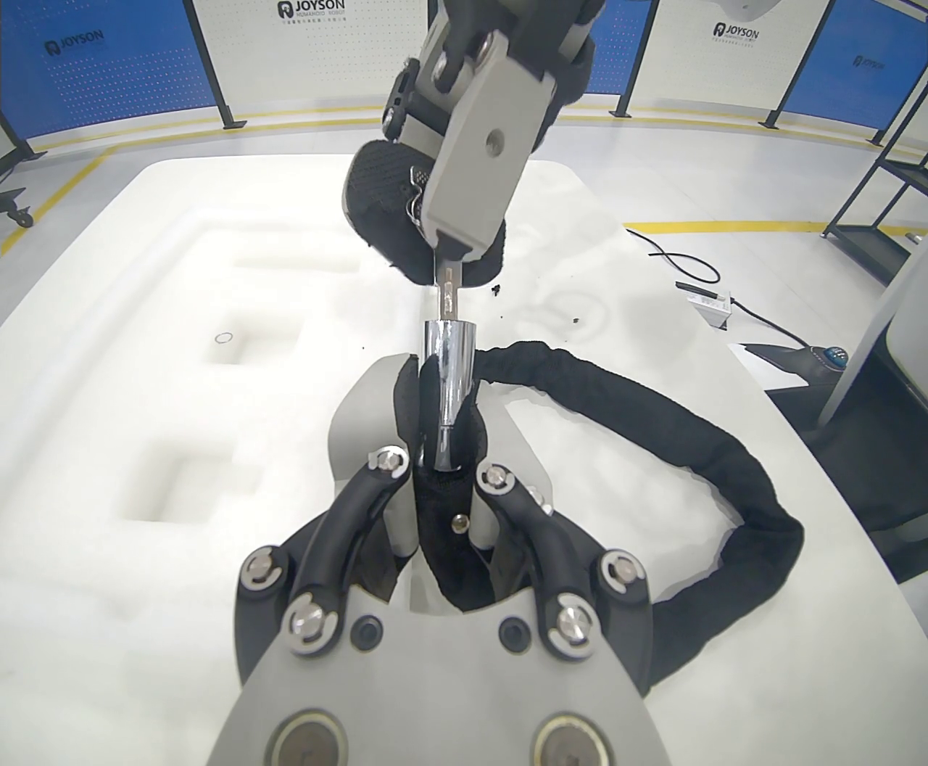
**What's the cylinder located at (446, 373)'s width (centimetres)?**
The cylinder located at (446, 373) is roughly 1.8 cm across.

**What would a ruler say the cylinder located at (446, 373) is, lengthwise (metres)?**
Lengthwise, the cylinder located at (446, 373) comes in at around 0.049 m.

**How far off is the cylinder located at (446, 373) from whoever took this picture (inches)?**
The distance between the lens and the cylinder located at (446, 373) is 4.6 in.

